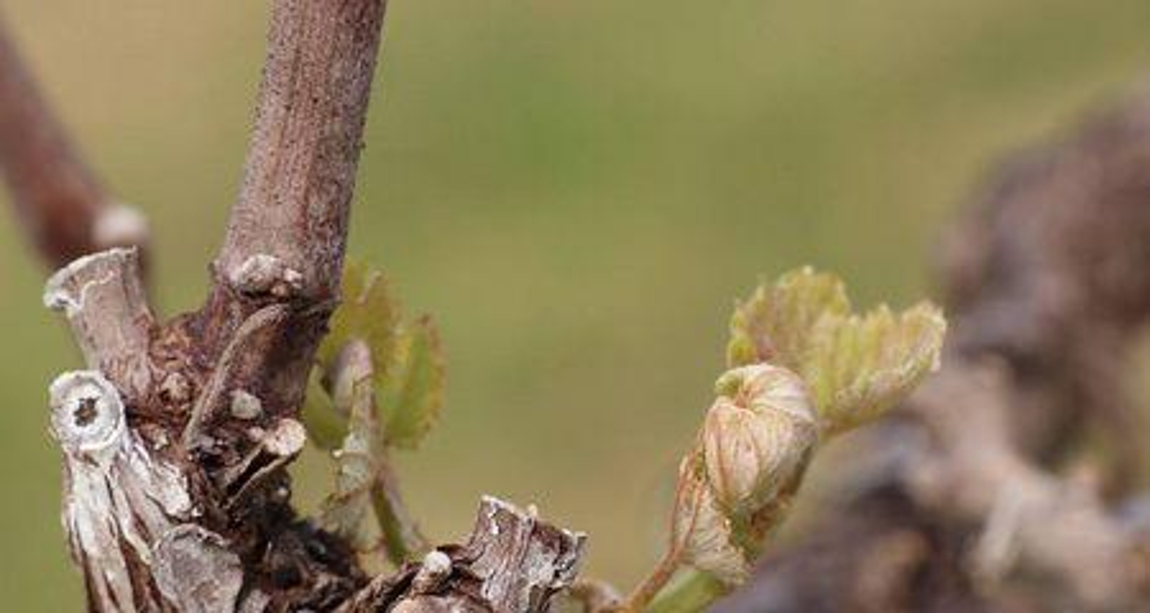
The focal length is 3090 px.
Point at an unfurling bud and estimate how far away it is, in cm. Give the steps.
Location: (744, 468)
Endpoints: (706, 570), (780, 369)
Apparent span = sqrt((780 - 706)^2 + (570 - 369)^2) = 214 px
Real span ≈ 1.8 cm
Distance = focal length * real span / apparent span = 3090 * 1.8 / 214 = 26.0 cm
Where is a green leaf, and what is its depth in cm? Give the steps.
Location: (836, 346)
Endpoints: (732, 317), (928, 371)
Apparent span = sqrt((928 - 732)^2 + (371 - 317)^2) = 203 px
Real span ≈ 1.8 cm
Distance = focal length * real span / apparent span = 3090 * 1.8 / 203 = 27.4 cm
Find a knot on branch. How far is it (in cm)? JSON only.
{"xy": [267, 277], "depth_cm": 24.1}
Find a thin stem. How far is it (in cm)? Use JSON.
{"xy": [394, 519], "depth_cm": 26.7}
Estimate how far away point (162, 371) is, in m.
0.248
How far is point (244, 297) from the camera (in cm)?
24.4
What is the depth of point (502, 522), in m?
0.244
